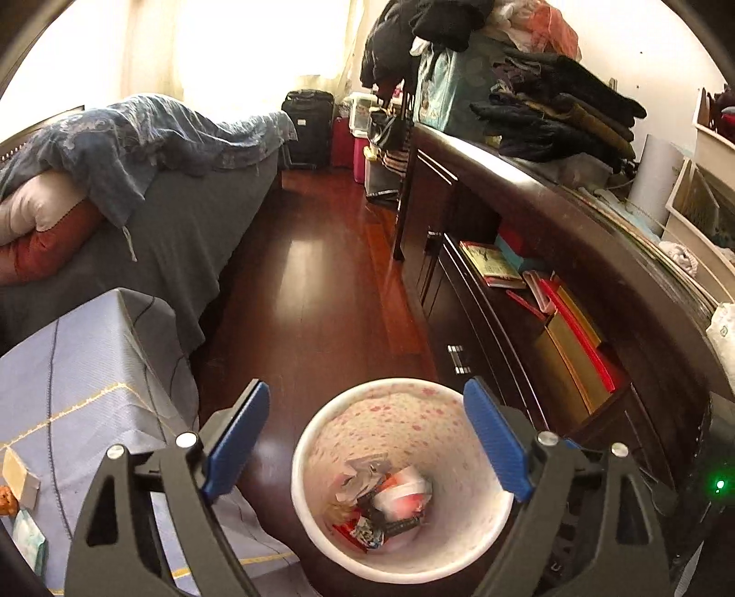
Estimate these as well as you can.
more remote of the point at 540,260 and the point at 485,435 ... point at 540,260
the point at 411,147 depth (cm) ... 100.7
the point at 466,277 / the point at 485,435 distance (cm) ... 58.1
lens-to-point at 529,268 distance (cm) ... 62.9
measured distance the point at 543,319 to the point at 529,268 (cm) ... 16.4
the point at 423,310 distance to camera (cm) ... 92.4
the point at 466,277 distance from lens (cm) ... 62.7
